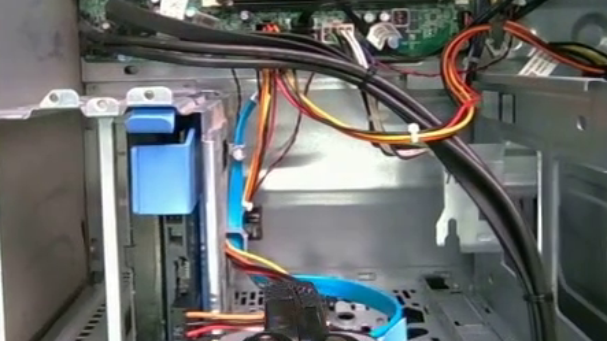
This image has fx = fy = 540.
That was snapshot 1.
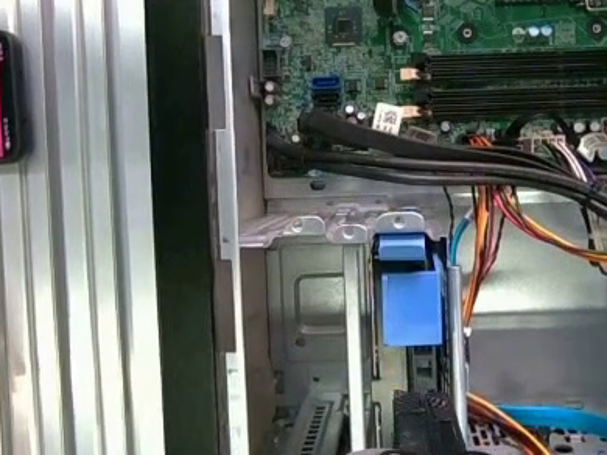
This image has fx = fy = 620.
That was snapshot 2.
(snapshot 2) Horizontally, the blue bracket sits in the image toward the right.
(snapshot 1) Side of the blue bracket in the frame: left.
